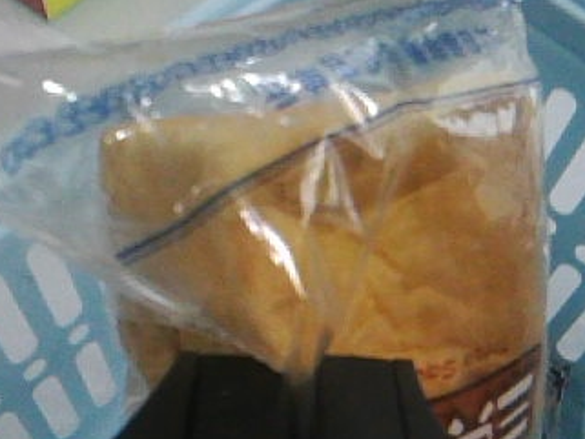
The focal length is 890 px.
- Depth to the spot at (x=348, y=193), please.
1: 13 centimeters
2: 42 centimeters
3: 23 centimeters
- 1
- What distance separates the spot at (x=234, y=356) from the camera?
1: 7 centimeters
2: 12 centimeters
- 2
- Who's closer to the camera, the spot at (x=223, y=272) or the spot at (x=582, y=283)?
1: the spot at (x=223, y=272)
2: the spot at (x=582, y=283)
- 1
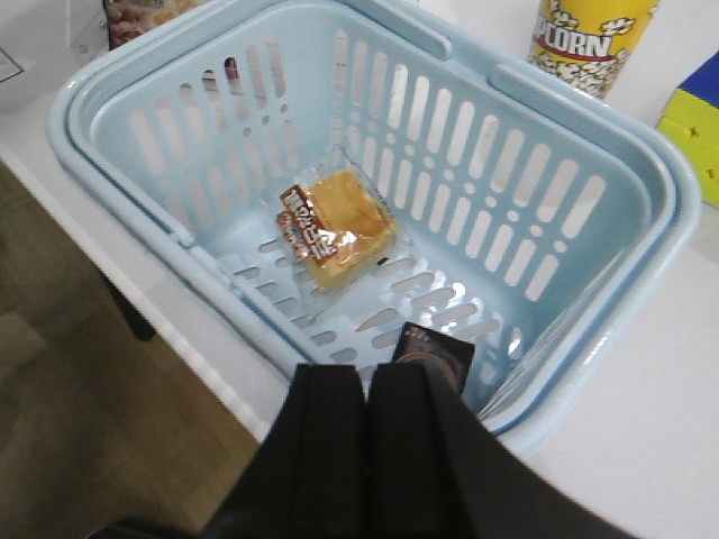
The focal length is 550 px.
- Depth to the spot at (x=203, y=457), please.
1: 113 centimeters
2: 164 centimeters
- 1
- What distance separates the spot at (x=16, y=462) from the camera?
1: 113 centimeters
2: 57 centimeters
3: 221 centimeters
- 1
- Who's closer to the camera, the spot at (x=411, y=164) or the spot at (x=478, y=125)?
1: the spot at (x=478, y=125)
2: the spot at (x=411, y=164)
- 1
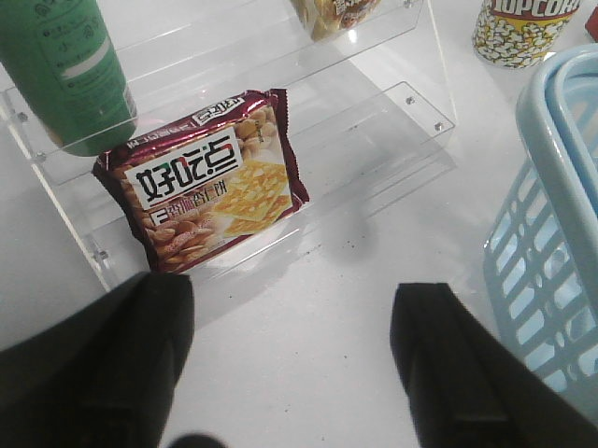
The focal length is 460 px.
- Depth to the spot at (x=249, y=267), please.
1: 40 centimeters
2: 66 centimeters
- 1
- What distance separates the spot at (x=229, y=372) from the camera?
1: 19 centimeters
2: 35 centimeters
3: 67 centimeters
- 2
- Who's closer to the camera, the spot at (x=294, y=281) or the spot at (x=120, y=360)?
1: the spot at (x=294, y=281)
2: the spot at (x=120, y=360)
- 2
